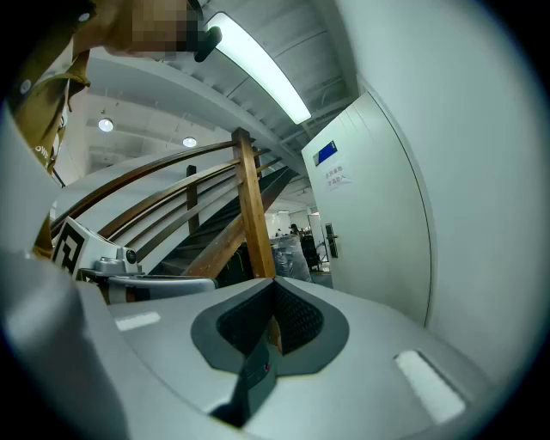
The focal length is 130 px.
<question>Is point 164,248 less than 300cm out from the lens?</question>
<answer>Yep.</answer>
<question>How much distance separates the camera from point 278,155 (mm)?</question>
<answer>1944mm.</answer>
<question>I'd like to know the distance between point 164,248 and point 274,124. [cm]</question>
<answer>241.2cm.</answer>
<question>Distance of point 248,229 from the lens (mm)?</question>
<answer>1147mm.</answer>
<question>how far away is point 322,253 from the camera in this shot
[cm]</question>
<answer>420.1cm.</answer>
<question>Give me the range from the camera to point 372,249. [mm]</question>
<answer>835mm.</answer>
